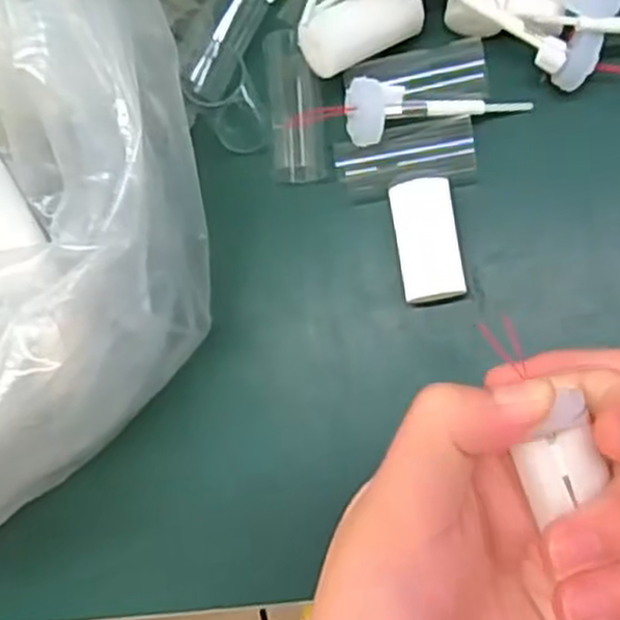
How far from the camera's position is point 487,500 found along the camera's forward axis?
0.616ft

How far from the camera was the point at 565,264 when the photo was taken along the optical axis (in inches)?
10.77

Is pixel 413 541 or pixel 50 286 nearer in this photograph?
pixel 413 541

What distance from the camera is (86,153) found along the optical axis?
23.6 cm

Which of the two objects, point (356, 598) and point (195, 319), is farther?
point (195, 319)

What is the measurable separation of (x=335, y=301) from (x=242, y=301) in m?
0.04

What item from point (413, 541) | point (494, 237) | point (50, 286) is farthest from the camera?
point (494, 237)

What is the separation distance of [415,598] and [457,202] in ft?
0.53

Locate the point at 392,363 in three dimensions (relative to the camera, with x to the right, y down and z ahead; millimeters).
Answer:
(31, 20, 286)

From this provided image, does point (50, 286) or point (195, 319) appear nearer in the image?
point (50, 286)

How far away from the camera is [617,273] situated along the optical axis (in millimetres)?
268

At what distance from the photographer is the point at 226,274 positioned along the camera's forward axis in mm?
308

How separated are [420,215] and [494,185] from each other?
1.21 inches

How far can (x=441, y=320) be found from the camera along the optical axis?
0.28 metres

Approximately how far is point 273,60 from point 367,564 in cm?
18.8

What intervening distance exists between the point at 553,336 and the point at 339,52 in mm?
121

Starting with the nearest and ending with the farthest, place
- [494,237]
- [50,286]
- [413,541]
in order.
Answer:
1. [413,541]
2. [50,286]
3. [494,237]

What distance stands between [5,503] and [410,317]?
160 mm

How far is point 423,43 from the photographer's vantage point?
0.29 m

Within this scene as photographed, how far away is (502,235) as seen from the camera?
282 millimetres

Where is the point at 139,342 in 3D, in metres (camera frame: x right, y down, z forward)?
(-0.055, 0.011, 0.261)

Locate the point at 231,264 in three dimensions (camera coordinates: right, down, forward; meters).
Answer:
(-0.029, -0.016, 0.308)

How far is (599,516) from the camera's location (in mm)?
168
